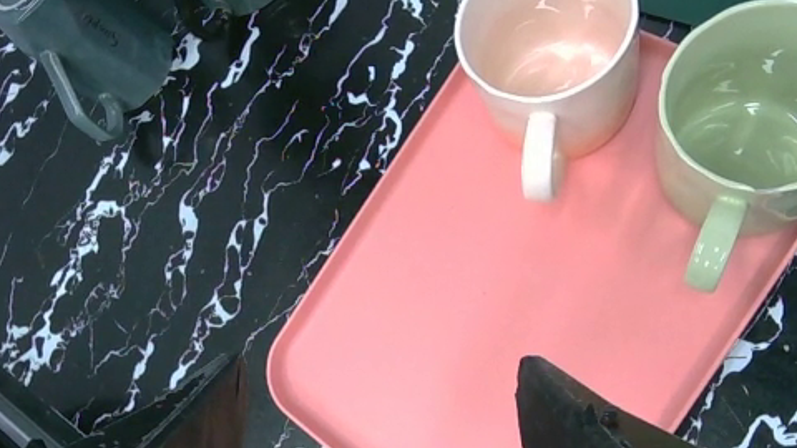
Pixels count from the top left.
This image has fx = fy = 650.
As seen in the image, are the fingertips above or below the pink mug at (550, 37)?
below
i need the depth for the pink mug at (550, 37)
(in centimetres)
38.6
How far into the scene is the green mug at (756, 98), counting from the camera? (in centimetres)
33.2
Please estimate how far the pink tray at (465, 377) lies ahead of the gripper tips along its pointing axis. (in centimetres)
12.1
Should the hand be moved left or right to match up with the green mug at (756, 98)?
right
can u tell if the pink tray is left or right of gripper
right
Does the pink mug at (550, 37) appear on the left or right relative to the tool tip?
right
